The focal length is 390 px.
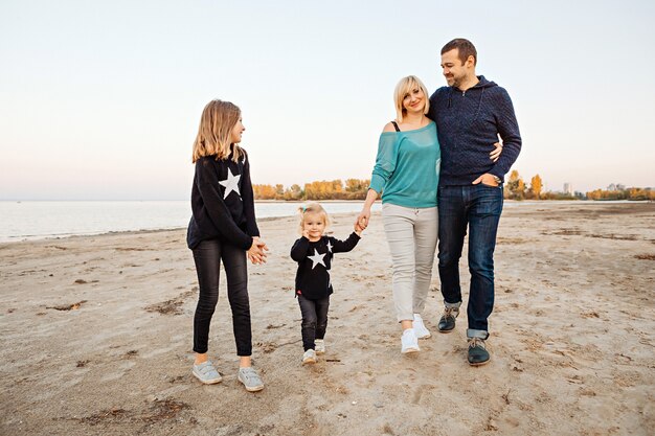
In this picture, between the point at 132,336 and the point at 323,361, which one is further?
the point at 132,336

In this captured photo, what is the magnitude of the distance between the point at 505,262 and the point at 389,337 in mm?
4498

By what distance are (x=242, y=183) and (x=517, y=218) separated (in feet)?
68.4

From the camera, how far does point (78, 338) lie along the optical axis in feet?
12.2

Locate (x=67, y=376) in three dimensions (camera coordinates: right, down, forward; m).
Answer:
(-1.92, 1.17, 2.89)

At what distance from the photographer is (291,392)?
8.50 feet

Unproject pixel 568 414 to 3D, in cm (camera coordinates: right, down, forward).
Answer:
(137, 111, 222)

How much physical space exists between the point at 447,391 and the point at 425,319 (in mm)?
1605

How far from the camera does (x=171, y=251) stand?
10.0 meters

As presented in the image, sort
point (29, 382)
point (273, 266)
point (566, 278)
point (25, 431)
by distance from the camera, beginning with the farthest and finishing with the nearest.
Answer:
point (273, 266), point (566, 278), point (29, 382), point (25, 431)

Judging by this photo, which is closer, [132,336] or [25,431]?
[25,431]

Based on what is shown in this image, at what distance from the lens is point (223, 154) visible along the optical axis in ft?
9.03

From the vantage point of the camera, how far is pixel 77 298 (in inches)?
208

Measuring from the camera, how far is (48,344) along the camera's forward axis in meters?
3.55

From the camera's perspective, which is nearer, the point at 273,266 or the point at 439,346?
the point at 439,346

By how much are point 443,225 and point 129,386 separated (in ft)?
8.80

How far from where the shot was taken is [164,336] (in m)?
3.72

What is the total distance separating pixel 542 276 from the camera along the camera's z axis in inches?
234

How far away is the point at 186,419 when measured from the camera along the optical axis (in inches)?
89.7

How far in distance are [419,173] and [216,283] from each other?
1.84 m

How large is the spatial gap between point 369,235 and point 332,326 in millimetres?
8575

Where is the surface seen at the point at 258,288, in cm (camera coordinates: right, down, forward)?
(-99, 101, 565)

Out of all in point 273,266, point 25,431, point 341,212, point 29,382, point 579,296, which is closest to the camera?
point 25,431
